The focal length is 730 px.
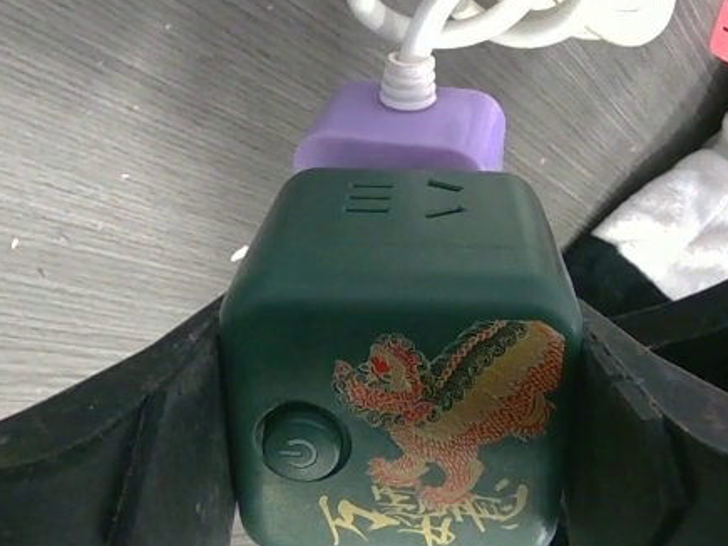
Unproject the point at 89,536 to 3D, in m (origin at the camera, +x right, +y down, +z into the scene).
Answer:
(-0.028, 0.027, 0.077)

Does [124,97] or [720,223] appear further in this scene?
[720,223]

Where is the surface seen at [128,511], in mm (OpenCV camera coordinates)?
(-27, 27, 86)

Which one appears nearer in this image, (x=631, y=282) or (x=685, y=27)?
(x=685, y=27)

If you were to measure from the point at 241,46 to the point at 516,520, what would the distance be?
164 mm

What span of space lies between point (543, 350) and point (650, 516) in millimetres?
30

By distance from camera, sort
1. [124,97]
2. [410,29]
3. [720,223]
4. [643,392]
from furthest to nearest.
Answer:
[720,223] → [124,97] → [410,29] → [643,392]

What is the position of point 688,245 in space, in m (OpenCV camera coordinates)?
(0.193, -0.016, 0.417)

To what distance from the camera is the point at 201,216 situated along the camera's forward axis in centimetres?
25.6

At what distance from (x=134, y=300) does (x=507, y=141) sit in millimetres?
183

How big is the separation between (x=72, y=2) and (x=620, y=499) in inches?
6.82

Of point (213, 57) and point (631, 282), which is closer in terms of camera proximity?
point (213, 57)

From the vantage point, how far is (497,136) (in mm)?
185

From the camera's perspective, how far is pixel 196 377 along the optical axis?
111 mm

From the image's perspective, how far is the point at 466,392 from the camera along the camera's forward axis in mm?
113

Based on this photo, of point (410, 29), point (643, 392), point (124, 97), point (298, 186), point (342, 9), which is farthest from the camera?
point (342, 9)

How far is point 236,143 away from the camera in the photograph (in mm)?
245

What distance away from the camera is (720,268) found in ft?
1.35

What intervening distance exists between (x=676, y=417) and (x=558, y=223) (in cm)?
34.7

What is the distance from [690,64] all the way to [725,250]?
0.362ft

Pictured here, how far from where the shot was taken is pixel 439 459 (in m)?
0.12

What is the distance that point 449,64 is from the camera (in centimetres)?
28.3

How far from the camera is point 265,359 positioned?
0.371 feet
